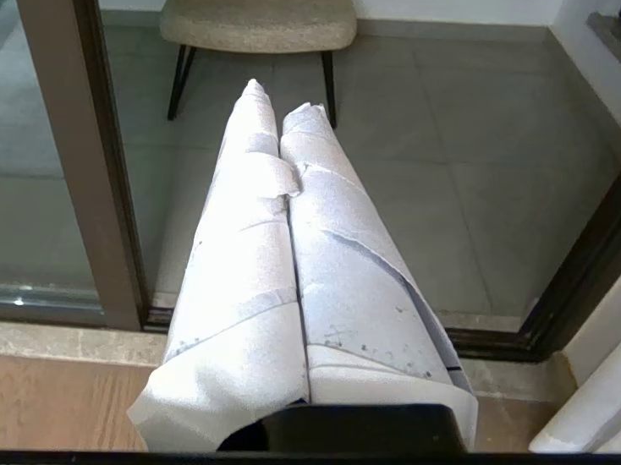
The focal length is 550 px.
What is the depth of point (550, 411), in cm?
118.5
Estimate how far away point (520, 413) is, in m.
1.191
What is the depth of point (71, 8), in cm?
76.3
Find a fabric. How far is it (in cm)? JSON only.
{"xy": [239, 9], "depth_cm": 182.3}
